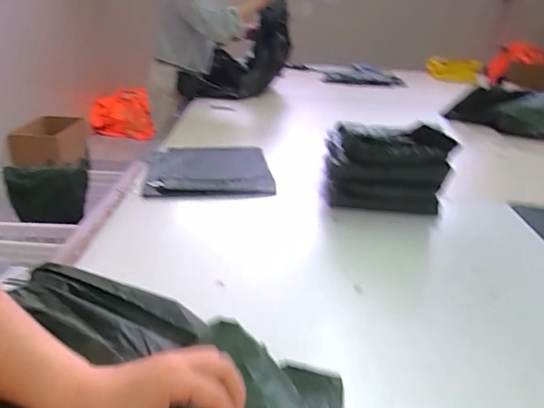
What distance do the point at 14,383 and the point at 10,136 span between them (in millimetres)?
2642

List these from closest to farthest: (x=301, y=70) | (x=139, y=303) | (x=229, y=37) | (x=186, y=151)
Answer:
(x=139, y=303) → (x=186, y=151) → (x=229, y=37) → (x=301, y=70)

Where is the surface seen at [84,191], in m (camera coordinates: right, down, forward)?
(-0.915, -0.063, 2.005)

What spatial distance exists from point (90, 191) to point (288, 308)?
1483 millimetres

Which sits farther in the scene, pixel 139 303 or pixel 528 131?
pixel 528 131

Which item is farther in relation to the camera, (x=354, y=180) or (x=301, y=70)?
(x=301, y=70)

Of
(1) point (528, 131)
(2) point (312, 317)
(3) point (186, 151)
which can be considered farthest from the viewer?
(1) point (528, 131)

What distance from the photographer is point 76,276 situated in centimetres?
60.8

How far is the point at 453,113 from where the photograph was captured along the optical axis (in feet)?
5.939

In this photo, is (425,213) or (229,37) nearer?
(425,213)

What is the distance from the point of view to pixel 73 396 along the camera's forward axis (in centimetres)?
29.3

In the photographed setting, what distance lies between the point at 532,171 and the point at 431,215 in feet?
2.205

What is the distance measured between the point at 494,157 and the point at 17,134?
2549 millimetres

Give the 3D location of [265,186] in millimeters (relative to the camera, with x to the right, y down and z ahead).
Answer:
(-16, -41, 972)

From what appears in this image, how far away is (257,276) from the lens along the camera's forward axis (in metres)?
0.924

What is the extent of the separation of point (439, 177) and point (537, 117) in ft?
3.303

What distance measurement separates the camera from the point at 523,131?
5.229ft

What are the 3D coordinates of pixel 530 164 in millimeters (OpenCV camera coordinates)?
(849, -130, 1352)

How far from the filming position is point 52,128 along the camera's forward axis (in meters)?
2.580

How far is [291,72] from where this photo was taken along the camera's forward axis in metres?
2.826

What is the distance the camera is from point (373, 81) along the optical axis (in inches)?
104.87

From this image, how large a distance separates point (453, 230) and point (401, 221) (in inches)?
4.24

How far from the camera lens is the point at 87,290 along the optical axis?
22.54 inches
